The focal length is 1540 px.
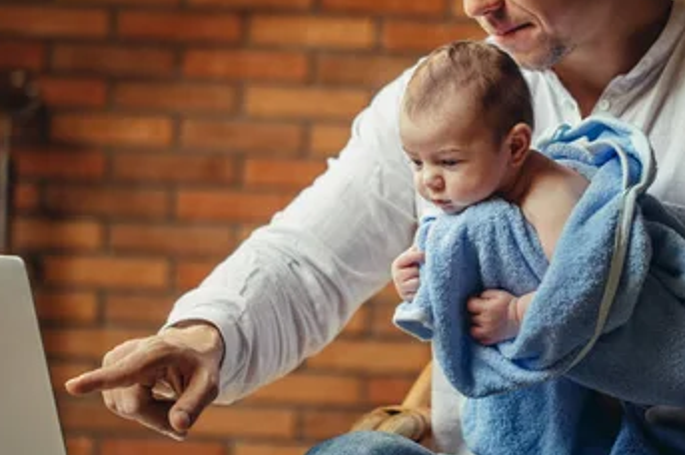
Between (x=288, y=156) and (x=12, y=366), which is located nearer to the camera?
(x=12, y=366)

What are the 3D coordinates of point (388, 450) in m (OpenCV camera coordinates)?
(0.04, 0.20, 1.42)

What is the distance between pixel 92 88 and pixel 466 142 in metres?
1.99

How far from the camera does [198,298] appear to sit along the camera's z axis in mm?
1605

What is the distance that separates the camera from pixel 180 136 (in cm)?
325

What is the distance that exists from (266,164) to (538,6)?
169 centimetres

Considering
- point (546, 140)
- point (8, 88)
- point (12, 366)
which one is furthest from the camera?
point (8, 88)

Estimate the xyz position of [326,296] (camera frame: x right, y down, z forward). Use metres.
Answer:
(-0.02, 0.08, 1.74)

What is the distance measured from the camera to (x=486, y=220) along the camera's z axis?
4.58 ft

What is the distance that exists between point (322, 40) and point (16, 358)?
2042 mm

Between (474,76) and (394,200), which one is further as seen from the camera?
(394,200)

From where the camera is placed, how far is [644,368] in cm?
136

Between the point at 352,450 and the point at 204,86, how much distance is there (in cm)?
193

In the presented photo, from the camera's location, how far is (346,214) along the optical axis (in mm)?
1779

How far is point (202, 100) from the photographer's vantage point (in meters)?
3.25

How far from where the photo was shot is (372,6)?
3219mm

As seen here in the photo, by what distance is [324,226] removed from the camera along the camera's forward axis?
1.76 meters

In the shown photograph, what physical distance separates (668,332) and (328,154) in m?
1.89

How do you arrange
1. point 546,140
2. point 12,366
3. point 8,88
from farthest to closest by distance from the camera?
point 8,88 > point 546,140 > point 12,366

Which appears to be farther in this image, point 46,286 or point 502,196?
point 46,286

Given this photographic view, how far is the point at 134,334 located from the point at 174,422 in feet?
6.12

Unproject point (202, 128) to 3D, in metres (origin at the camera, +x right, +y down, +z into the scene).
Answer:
(-0.29, -0.21, 3.25)

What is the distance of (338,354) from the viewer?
10.5 ft
